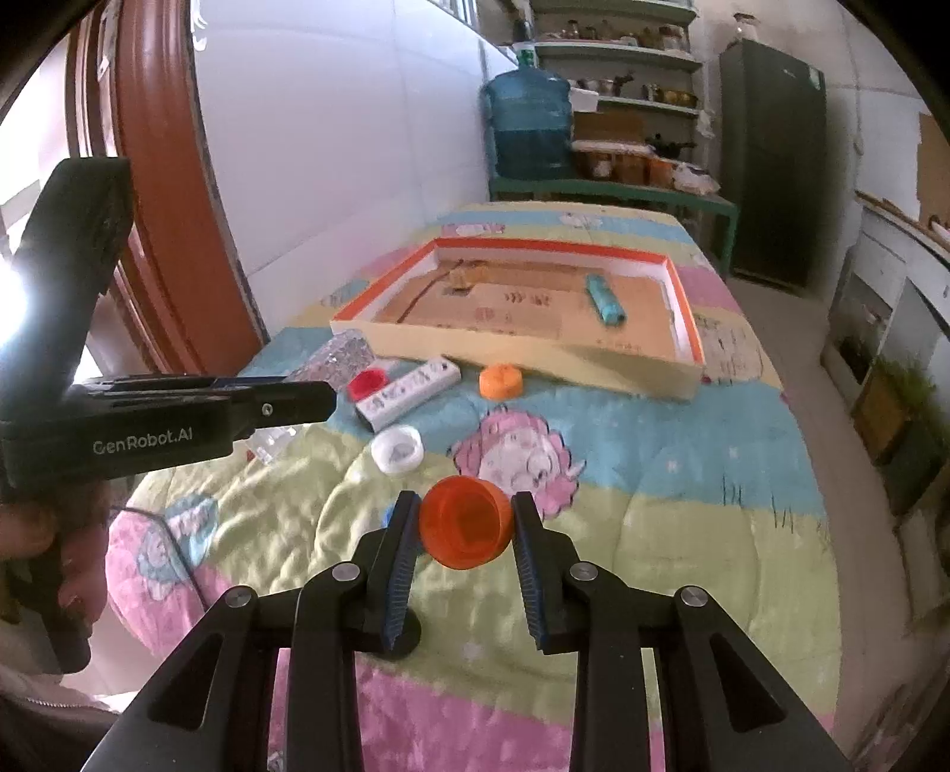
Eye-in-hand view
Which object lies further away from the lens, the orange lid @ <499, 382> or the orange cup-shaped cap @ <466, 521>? the orange lid
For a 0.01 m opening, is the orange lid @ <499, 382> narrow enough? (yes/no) no
